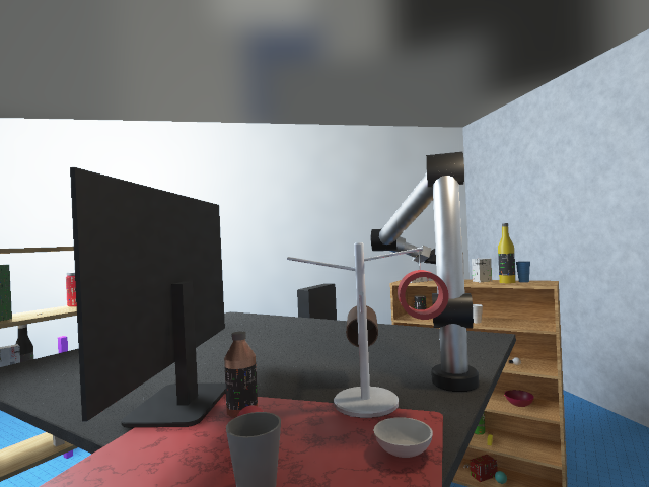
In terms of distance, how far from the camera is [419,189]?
42.69 inches

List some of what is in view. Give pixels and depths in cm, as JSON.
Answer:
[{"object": "bottle", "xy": [240, 375], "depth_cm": 81.1}, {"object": "monitor", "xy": [144, 296], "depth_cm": 75.2}, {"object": "cup", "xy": [255, 450], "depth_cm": 53.4}]

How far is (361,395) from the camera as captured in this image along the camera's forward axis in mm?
843

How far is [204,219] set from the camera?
1.070m

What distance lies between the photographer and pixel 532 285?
181.6 cm

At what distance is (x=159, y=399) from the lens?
0.902m

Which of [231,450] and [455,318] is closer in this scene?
[231,450]

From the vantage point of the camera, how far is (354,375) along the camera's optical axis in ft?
3.390

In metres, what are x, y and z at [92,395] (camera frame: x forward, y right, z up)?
(0.595, -0.357, -0.233)

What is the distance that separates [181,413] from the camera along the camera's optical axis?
81.9 cm

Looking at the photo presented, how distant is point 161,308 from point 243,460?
398 mm

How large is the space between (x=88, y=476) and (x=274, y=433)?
33.3cm

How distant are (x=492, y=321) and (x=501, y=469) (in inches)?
32.44

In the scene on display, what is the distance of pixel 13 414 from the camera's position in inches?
36.74

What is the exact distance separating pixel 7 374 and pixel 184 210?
32.42 inches

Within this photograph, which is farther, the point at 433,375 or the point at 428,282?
the point at 428,282

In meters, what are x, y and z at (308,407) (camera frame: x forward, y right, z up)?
(0.843, -0.034, -0.357)

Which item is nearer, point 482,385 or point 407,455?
point 407,455
